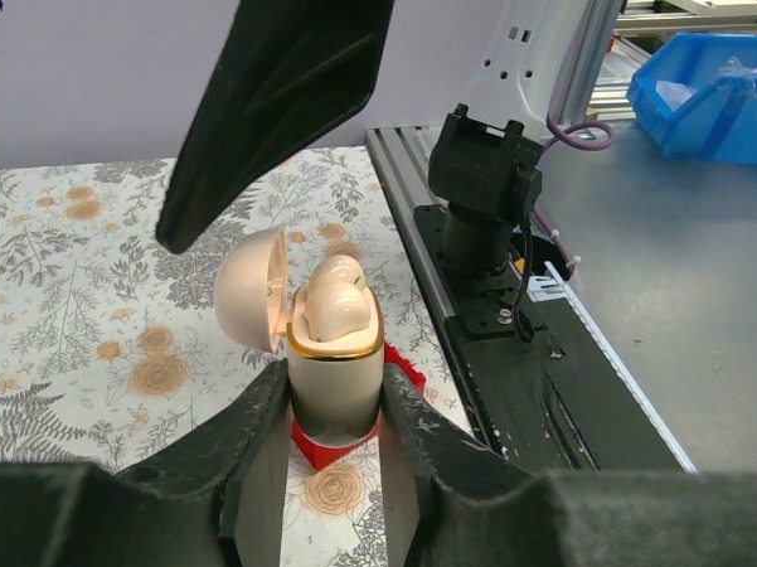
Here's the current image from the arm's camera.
width (the domed lid at pixel (251, 276)) (m) ... 0.017
the domed lid at pixel (251, 276) range from camera (m) ... 0.119
the cream egg-shaped charging case at pixel (329, 321) camera distance (m) ... 0.118
